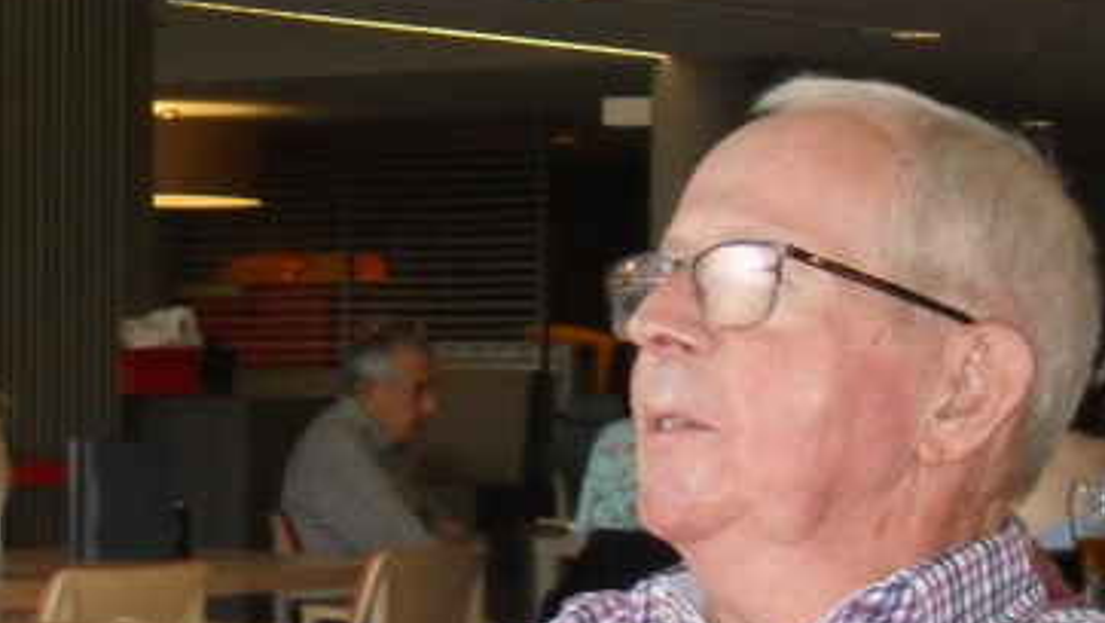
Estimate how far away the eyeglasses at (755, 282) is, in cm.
188.0
